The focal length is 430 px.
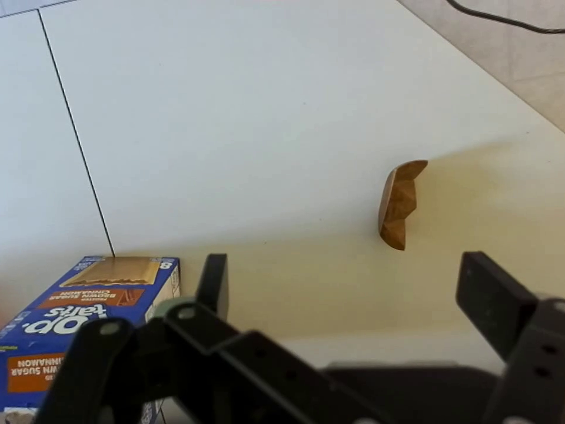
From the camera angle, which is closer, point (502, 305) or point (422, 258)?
point (502, 305)

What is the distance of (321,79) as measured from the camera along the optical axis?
13.60 inches

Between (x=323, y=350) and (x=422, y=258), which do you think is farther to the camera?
(x=323, y=350)

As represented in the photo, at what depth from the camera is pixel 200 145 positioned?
14.29 inches

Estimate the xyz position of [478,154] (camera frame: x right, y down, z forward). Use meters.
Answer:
(0.160, -0.047, 0.362)

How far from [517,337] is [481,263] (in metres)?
0.027

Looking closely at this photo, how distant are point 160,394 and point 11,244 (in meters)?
0.357

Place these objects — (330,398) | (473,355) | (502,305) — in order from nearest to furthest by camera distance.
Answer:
1. (330,398)
2. (502,305)
3. (473,355)

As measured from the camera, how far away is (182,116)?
1.168ft

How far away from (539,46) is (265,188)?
3.212ft

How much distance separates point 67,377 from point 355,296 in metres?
0.336

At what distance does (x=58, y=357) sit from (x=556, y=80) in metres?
1.194

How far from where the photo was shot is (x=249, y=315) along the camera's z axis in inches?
16.17

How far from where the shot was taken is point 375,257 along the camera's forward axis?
39.1cm

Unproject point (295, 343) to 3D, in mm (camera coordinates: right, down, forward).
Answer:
(12, 127, 419)

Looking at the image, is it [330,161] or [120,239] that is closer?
[330,161]

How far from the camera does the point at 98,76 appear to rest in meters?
0.347

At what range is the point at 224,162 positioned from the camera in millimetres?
367

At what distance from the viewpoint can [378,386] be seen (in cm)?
9.0

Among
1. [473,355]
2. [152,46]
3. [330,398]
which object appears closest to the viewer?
[330,398]

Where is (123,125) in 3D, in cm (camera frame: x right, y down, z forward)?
(-13.4, -7.3, 35.9)

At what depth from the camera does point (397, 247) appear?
1.208 ft

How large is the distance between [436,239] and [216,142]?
209 millimetres
